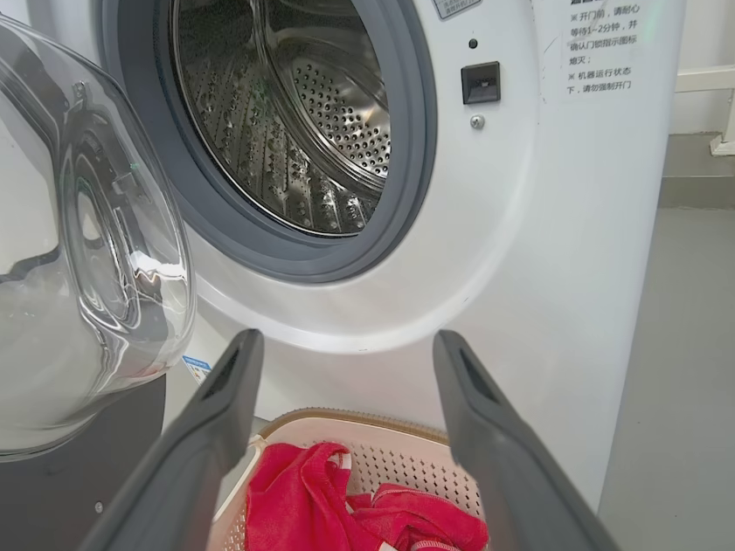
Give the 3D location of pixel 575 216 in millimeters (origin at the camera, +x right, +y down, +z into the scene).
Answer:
(124, -35, 265)

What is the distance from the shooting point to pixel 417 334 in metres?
0.389

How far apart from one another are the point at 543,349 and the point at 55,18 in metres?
0.527

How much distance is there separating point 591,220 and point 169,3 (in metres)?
0.409

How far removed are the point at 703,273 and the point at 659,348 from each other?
0.722 ft

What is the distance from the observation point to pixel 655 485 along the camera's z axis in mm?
499

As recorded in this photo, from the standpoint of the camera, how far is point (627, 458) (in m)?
0.529

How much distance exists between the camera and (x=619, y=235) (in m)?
0.261

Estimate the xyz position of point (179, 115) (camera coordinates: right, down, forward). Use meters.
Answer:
(-0.209, -0.179, 0.458)

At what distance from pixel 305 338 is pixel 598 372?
28.5 cm

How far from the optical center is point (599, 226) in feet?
0.860

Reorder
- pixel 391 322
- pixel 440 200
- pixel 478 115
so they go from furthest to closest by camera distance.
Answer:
pixel 391 322 → pixel 440 200 → pixel 478 115

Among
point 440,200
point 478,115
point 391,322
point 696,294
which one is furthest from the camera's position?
point 696,294

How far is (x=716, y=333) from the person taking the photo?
66.9cm

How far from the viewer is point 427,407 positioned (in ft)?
1.439

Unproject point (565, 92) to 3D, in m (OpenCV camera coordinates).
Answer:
(0.103, -0.096, 0.229)

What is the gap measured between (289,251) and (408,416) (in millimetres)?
218

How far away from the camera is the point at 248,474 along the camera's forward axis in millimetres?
457

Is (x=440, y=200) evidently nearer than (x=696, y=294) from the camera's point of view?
Yes

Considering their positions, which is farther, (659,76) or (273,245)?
(273,245)

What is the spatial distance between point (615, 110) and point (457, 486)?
37.6 centimetres

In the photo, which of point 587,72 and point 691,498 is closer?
point 587,72

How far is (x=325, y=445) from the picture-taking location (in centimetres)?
48.5
